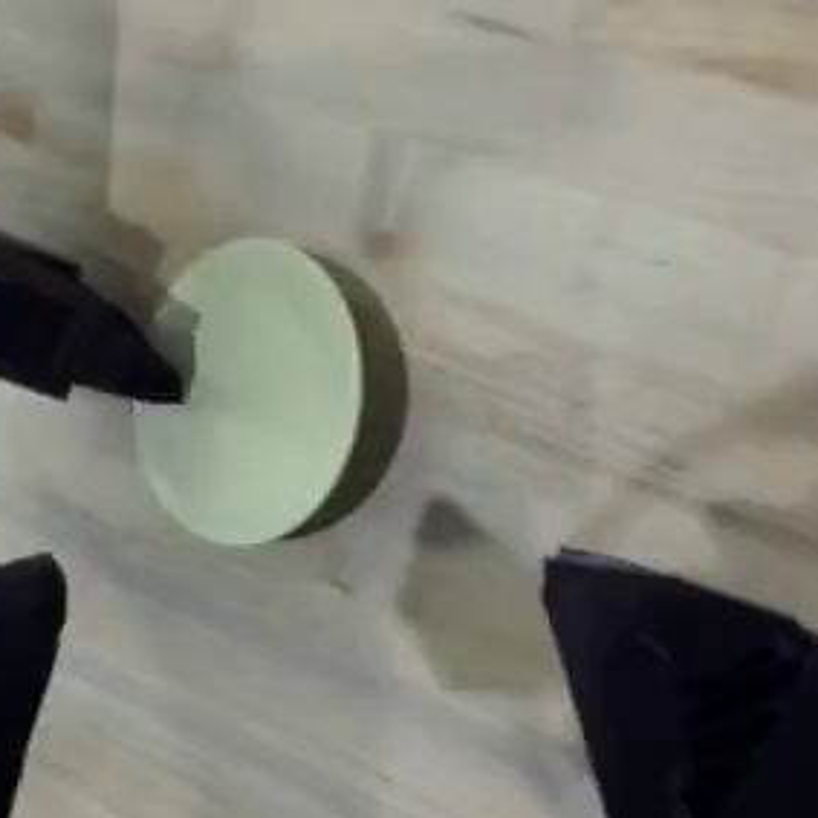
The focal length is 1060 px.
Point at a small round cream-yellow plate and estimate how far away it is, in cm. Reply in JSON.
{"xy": [247, 449], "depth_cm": 39.7}
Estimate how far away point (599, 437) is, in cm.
37.1
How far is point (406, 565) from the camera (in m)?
0.400
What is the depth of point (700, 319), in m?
0.356
